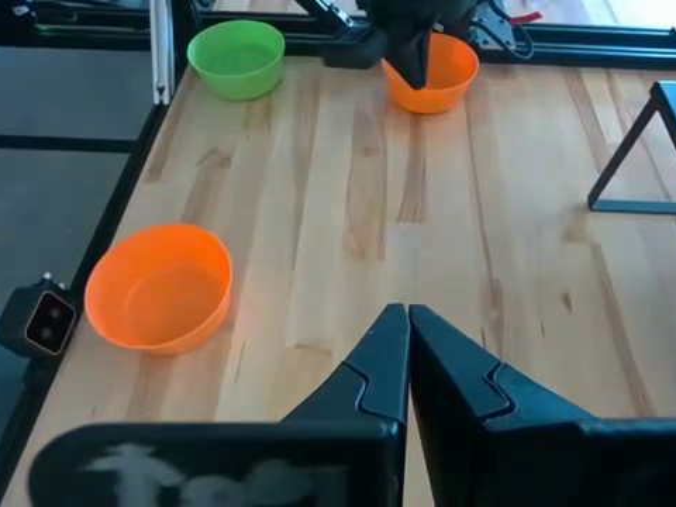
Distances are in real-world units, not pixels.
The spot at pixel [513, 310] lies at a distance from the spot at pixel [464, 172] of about 17.5 cm.
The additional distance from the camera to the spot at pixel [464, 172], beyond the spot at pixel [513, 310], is 9.6 cm.
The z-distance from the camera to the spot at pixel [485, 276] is 43.4 cm.
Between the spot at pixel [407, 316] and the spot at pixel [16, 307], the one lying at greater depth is the spot at pixel [16, 307].
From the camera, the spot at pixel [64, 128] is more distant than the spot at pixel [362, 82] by 114.2 cm.
